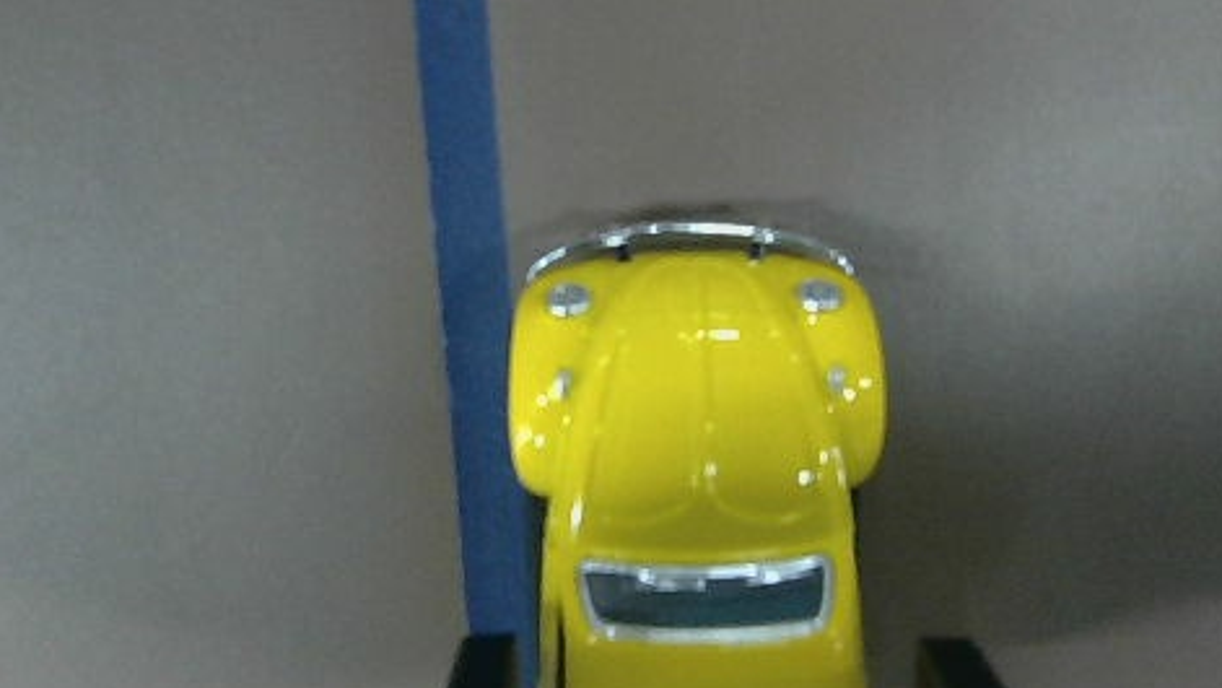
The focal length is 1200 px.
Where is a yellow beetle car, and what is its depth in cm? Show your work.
Pixel: (699, 369)
Endpoints: (543, 555), (852, 555)
Span in pixels = 852 − 543 = 309 px
Physical span ≈ 3.6 cm
Depth = focal length × physical span / span in pixels = 1200 × 3.6 / 309 = 14.0 cm
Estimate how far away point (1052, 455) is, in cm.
17.8
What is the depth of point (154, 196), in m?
0.172
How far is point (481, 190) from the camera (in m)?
0.172
